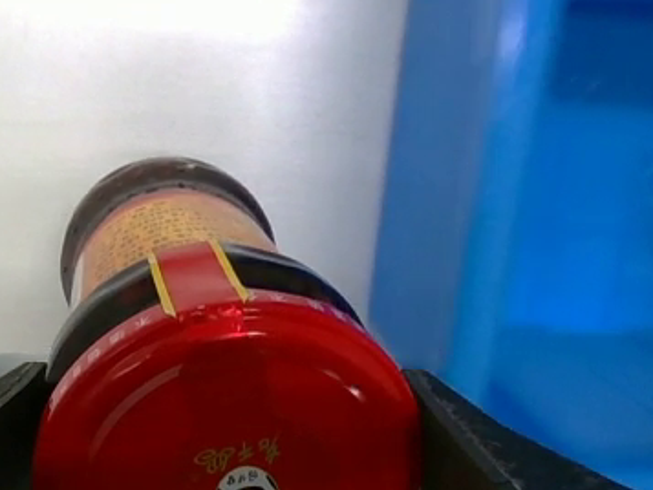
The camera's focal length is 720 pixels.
Say how far pixel (584, 19) is from the bin at pixel (538, 223). 3.0 in
Find the depth of the bin at pixel (538, 223). 11.7 in
distance from pixel (441, 103) to pixel (24, 479)? 6.0 in
What's the depth to pixel (77, 377)? 4.2 in
Which is at less depth: pixel (174, 278) or pixel (284, 125)? pixel (174, 278)
In terms of depth, which comes first from the camera: pixel (608, 412) or pixel (584, 19)? pixel (608, 412)
is pixel (441, 103) closer than 20 in to the camera
Yes or no? yes
I need the actual distance from pixel (77, 377) to pixel (284, 125), not the on-screen one. 6.9 in
